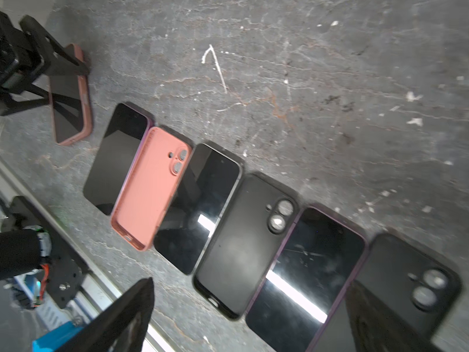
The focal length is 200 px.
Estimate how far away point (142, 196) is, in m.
0.28
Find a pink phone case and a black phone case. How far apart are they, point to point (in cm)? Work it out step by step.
Pink phone case: pixel (153, 179), depth: about 27.2 cm
Black phone case: pixel (243, 247), depth: about 23.1 cm
Difference in the image plane: about 14.6 cm
Depth difference = 27.2 - 23.1 = 4.1 cm
Distance = sqrt(difference in the image plane^2 + depth difference^2) = sqrt(14.6^2 + 4.1^2) = 15.2 cm
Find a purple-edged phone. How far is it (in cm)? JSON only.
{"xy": [309, 276], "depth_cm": 20.8}
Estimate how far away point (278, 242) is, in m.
0.22
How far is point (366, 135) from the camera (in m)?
0.21
